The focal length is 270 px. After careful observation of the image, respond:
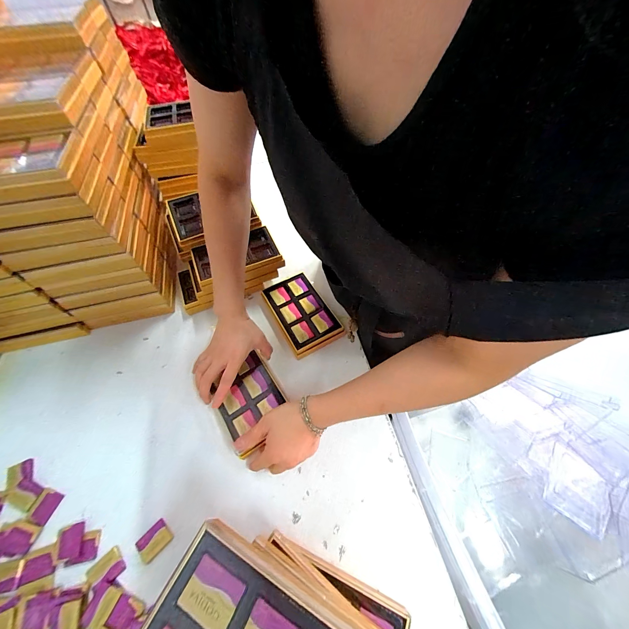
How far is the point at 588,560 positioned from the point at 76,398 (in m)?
1.128

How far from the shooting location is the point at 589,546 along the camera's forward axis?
0.631 meters

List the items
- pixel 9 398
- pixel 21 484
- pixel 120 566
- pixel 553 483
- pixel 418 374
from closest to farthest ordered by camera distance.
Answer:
pixel 418 374, pixel 120 566, pixel 21 484, pixel 9 398, pixel 553 483

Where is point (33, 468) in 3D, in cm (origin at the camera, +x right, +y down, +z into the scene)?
(-44.3, 24.3, 43.3)

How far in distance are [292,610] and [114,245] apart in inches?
19.78

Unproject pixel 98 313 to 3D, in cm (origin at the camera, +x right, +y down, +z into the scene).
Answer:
(-43.1, -0.1, 54.7)

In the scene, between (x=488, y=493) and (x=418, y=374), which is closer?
(x=418, y=374)

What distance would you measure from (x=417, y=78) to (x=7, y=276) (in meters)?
0.609

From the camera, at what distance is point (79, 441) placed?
18.00 inches

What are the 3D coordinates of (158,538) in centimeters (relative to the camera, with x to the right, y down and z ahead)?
(-21.6, 30.9, 38.0)

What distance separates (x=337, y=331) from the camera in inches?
20.48

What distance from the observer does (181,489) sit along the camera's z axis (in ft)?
1.341

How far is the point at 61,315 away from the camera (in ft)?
1.705

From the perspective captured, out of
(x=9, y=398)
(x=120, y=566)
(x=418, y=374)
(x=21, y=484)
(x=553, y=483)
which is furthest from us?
(x=553, y=483)

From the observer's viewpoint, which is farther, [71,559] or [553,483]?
[553,483]

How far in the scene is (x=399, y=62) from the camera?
135mm

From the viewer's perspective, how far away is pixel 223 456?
1.424ft

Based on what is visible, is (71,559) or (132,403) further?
(132,403)

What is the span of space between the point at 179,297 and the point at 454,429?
86.4cm

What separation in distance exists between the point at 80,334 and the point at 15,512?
11.73 inches

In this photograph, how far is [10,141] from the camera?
1.264ft

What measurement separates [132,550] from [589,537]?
94.8 cm

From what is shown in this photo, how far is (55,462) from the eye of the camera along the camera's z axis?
0.439 meters
